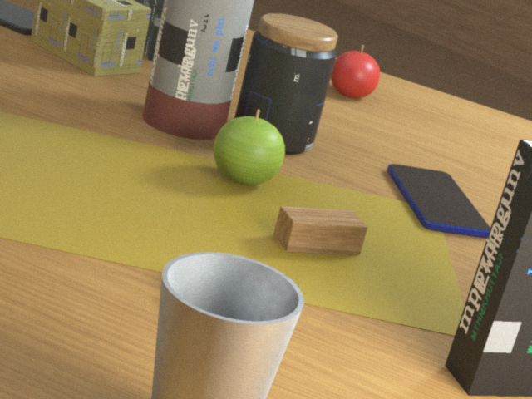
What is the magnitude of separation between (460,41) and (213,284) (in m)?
4.41

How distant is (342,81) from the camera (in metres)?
1.38

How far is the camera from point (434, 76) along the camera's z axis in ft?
14.62

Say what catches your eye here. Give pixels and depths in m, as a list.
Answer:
- block [320,230]: 0.945 m
- jar [288,77]: 1.124 m

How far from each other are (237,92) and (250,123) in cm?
29.2

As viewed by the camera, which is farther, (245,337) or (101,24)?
(101,24)

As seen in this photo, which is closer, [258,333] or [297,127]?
[258,333]

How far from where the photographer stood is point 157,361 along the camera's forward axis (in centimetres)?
62.8

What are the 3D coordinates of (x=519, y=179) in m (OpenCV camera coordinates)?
(0.170, -0.014, 0.753)

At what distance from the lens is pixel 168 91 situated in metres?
1.13

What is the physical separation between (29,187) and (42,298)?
0.19 meters

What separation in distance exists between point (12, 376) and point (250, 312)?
155mm

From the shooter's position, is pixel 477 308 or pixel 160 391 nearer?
pixel 160 391

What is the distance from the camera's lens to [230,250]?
0.92 meters

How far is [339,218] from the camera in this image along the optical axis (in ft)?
3.16

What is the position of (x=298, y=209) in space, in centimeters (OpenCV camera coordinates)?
(2.8, 0.8, 96.0)

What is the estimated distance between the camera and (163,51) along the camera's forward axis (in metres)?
1.12

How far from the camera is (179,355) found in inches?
23.86
